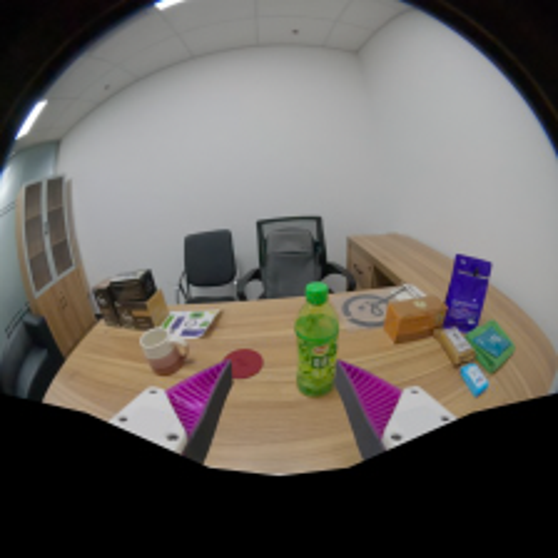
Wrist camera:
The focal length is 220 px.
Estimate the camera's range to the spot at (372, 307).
~0.58 m

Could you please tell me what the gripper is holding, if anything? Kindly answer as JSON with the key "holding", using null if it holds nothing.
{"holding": null}

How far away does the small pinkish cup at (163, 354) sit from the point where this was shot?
~0.38 m

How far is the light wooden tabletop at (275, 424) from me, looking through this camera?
~0.29 m

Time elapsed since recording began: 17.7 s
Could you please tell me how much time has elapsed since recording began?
17.7 s

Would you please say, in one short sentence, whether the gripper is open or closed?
The gripper is open.

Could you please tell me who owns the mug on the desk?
I'm sorry, but I can't tell from the photo who owns the mug.

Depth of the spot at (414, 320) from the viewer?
~0.40 m

